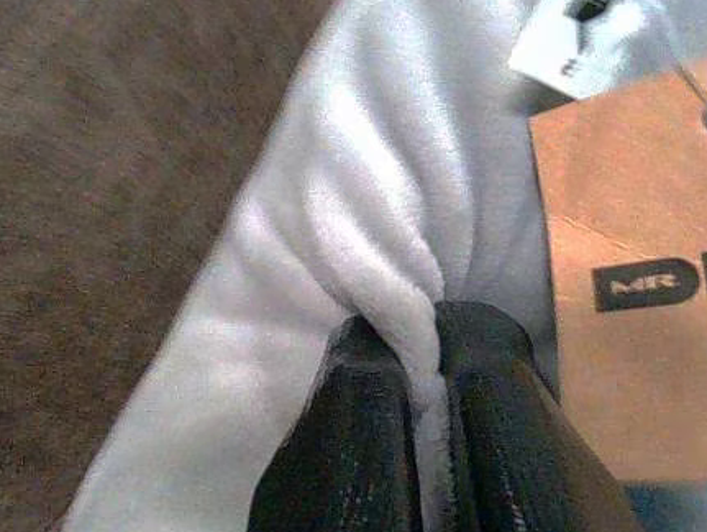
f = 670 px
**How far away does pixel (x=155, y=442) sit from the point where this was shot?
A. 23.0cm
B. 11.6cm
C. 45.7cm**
B

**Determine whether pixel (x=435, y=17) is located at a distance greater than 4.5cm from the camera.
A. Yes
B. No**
A

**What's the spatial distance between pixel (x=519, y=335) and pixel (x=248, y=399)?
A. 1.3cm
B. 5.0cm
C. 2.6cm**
B

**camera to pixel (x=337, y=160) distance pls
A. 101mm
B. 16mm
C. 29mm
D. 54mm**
A

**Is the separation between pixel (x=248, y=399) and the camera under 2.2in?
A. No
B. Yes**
A

